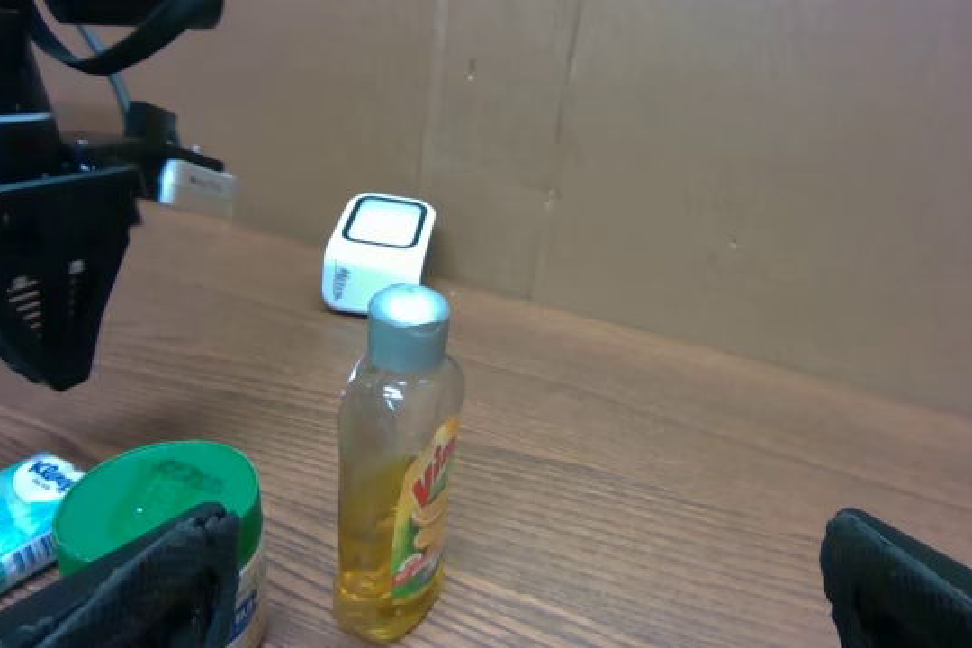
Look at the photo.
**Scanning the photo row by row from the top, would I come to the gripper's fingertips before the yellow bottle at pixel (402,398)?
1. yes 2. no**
2

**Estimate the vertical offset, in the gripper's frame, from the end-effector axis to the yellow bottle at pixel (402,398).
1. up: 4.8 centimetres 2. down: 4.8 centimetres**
2

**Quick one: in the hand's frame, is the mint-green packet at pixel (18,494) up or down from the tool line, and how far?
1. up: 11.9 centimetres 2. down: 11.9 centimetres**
2

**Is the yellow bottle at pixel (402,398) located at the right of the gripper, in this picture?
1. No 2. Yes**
1

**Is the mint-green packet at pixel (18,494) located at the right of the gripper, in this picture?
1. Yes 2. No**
2

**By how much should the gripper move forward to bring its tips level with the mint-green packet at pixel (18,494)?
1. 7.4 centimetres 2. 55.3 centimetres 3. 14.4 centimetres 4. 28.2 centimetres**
3

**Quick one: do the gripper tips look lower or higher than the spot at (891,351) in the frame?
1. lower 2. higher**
1

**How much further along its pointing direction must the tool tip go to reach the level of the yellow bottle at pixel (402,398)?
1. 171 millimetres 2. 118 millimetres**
2

